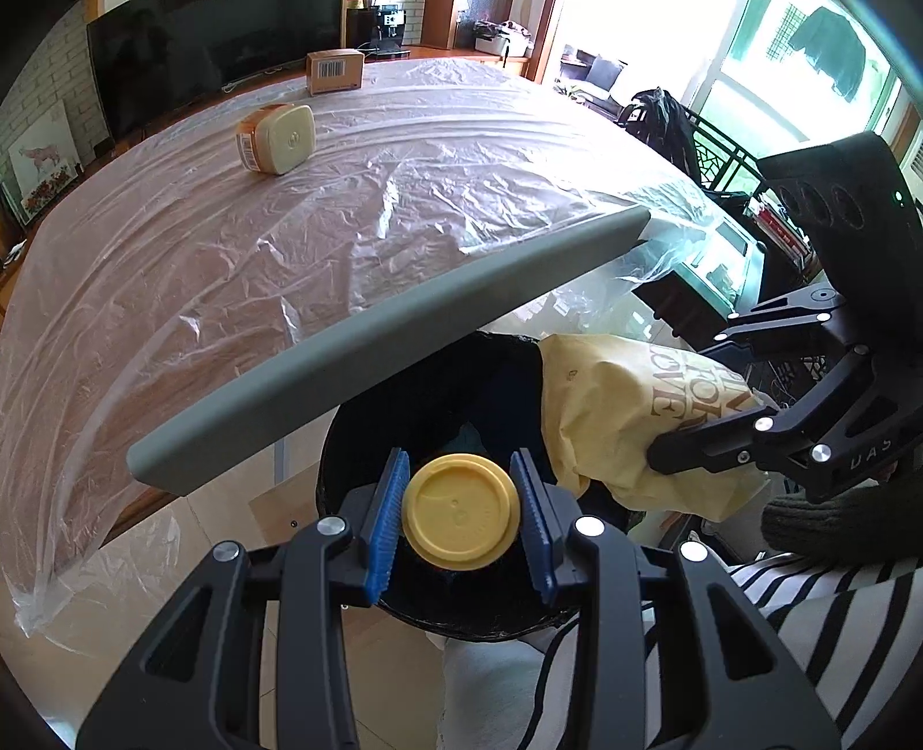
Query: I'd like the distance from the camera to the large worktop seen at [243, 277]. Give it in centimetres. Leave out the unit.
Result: 14.1
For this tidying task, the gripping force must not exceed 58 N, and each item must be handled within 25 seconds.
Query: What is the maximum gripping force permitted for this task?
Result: 58 N
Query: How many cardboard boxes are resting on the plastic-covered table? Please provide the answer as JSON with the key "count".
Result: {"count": 1}
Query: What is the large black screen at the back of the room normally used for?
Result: It is normally used for watching television or other video content.
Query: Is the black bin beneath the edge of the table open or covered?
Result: The black bin is open at the top.
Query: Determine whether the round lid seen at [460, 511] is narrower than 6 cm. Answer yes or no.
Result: Yes.
